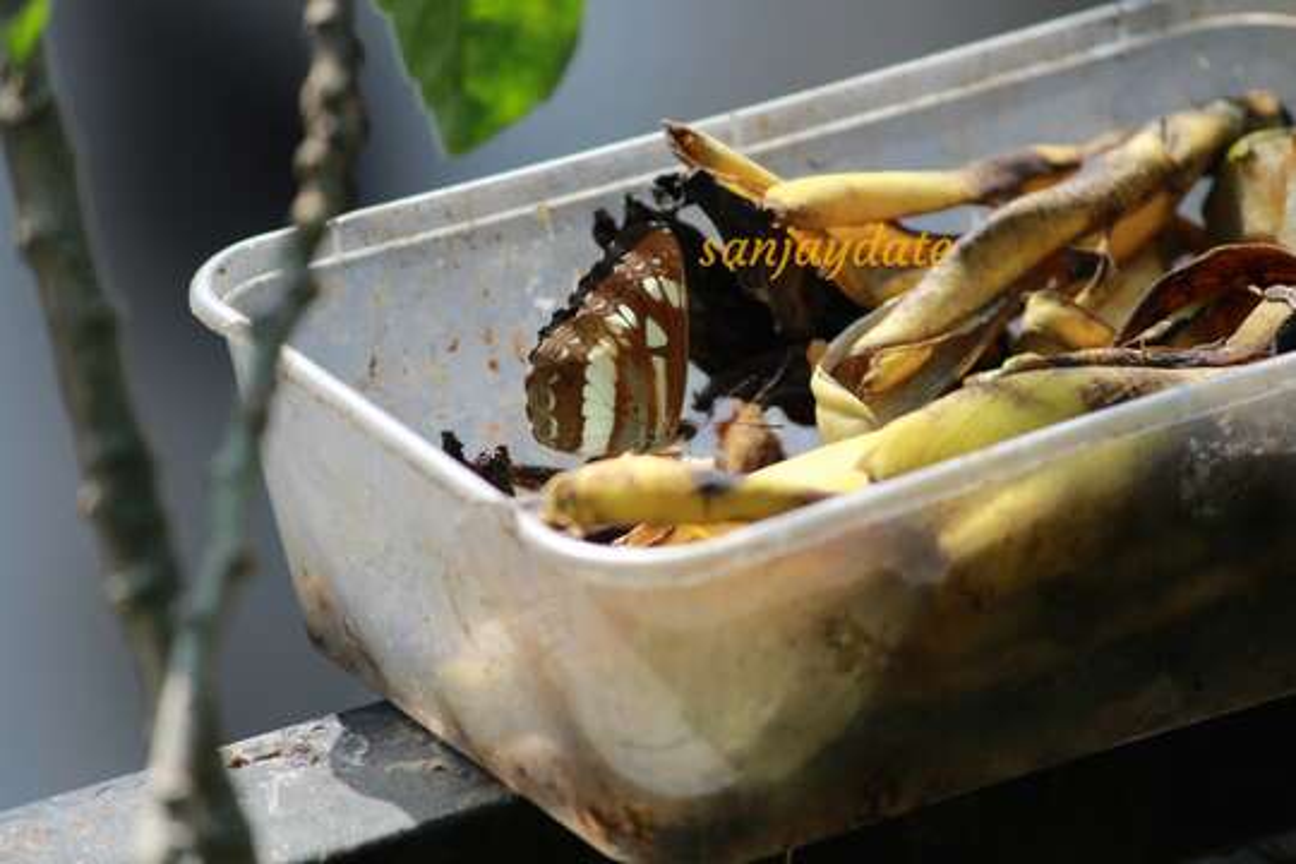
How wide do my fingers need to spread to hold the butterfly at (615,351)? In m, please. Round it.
~0.02 m

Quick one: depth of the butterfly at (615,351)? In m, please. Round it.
~0.59 m

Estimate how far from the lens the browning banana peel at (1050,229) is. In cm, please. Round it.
~61 cm

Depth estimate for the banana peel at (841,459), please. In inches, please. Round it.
~21 in

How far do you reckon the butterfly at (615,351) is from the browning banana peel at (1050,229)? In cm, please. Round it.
~7 cm

